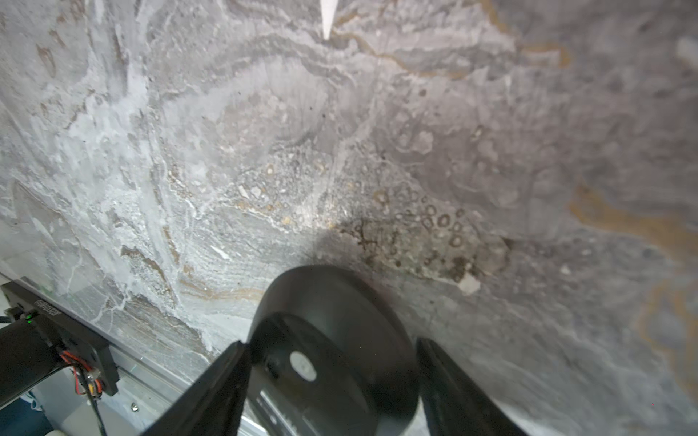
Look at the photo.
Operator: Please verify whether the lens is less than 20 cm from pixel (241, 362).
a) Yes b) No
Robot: a)
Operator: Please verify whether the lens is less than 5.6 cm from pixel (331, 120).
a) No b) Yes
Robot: a)
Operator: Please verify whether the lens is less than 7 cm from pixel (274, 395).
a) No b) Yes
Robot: a)
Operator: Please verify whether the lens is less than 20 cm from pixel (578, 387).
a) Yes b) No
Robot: a)
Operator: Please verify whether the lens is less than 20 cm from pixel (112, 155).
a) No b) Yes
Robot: b)
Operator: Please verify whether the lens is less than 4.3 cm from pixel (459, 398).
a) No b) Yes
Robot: a)
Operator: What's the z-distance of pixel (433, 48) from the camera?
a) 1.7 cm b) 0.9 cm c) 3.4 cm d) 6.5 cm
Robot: d)
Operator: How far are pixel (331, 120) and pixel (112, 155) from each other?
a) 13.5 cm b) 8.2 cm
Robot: a)
